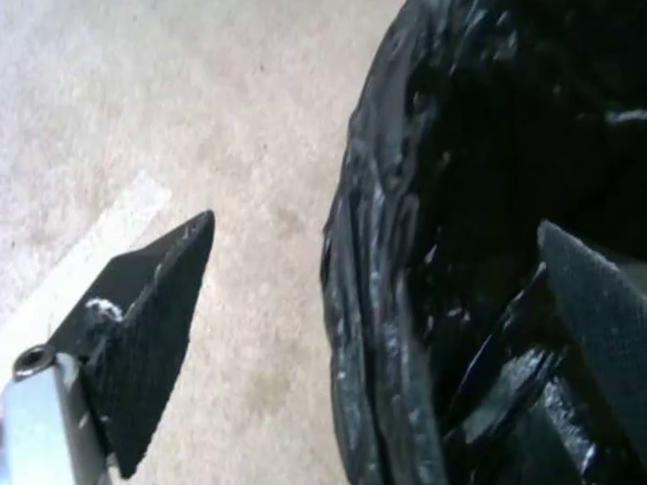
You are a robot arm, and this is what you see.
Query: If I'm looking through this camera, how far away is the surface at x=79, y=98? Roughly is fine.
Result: 45 cm.
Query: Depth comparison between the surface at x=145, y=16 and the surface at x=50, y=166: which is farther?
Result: The surface at x=145, y=16.
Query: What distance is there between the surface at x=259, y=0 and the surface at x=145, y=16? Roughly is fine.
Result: 14 cm.
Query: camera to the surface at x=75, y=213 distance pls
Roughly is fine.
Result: 40 cm.
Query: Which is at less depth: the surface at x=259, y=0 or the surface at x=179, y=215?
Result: The surface at x=179, y=215.
